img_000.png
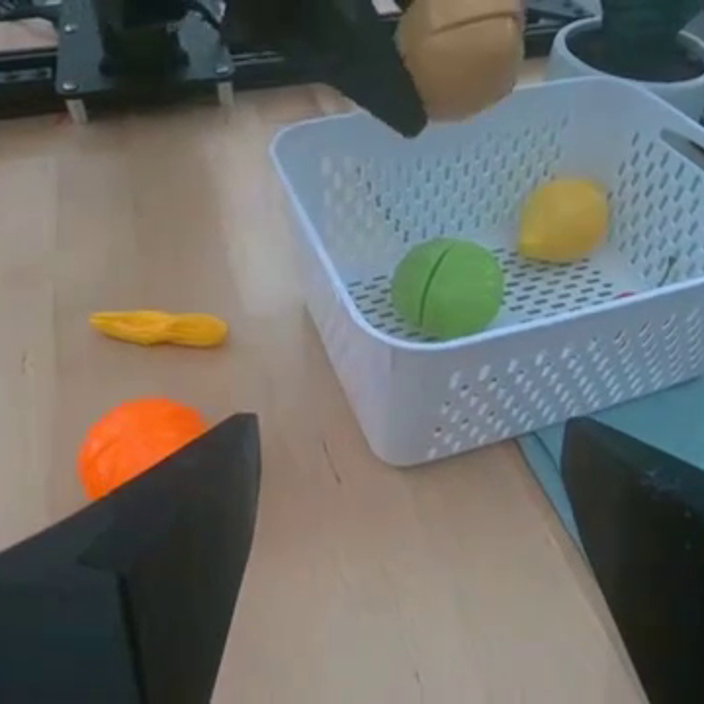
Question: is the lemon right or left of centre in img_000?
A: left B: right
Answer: B

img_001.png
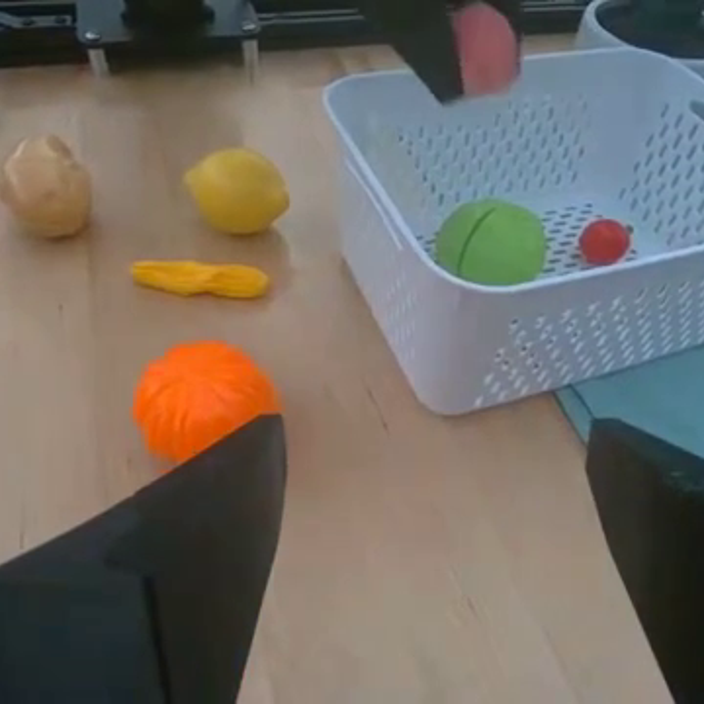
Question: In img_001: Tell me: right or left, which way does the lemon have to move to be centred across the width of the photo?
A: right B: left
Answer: A

